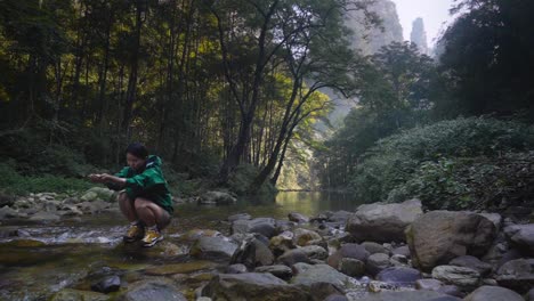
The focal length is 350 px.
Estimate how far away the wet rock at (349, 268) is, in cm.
350.0
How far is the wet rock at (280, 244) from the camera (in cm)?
405.9
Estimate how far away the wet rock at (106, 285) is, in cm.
265.6
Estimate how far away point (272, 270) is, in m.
3.19
